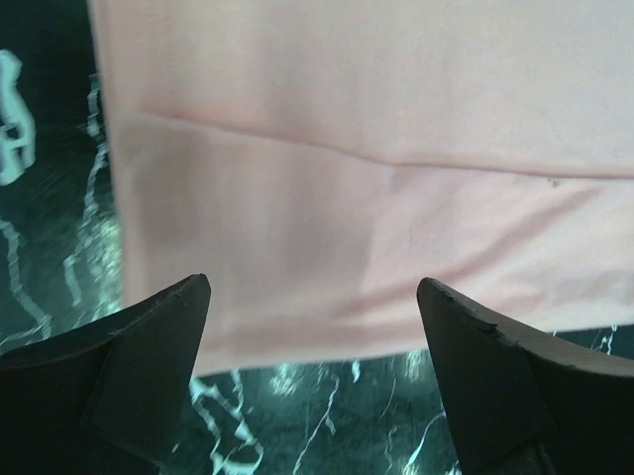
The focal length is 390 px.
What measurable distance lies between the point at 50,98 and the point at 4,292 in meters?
0.084

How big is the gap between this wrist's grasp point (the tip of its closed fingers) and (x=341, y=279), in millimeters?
54

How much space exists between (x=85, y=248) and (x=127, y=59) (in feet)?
0.276

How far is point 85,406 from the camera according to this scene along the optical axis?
71 mm

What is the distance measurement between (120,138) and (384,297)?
0.485 ft

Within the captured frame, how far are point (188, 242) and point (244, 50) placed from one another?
0.092m

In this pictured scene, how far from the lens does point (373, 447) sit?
0.722ft

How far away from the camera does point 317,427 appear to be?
0.209m

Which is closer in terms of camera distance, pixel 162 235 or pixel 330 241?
pixel 162 235

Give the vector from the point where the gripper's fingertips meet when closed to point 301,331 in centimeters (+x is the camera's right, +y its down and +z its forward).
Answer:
(-0.7, 2.7, 5.0)

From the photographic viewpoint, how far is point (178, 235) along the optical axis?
17.9 cm

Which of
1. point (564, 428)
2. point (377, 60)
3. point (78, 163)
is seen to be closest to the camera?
point (564, 428)

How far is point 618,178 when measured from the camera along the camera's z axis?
23.9 cm

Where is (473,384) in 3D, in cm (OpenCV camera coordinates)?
(4.0, 3.8, 10.0)

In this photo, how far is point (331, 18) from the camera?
0.603 feet

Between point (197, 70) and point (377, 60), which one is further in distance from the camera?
point (377, 60)

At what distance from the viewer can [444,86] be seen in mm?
203

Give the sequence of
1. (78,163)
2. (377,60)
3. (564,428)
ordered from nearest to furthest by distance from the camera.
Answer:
(564,428), (78,163), (377,60)

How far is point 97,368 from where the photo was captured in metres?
0.075

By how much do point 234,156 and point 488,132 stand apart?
0.456ft

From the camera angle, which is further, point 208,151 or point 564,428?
point 208,151

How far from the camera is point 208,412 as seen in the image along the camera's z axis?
0.632 feet

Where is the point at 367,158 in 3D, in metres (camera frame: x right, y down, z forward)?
(0.025, -0.042, 0.196)

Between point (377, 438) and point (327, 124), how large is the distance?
176 millimetres

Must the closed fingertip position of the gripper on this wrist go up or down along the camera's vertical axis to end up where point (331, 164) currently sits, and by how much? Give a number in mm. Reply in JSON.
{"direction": "up", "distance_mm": 57}

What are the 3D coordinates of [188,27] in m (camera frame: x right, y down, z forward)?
(-0.057, -0.094, 0.168)

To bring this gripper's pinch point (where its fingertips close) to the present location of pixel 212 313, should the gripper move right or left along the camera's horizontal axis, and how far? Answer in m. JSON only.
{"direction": "left", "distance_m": 0.049}
